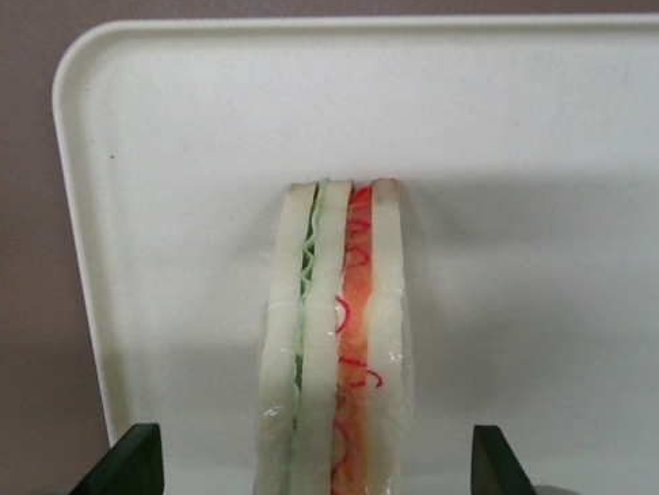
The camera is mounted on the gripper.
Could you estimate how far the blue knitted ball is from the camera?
I can't answer that: there isn't a blue knitted ball in the photo.

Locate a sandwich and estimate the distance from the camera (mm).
(336, 365), 170mm

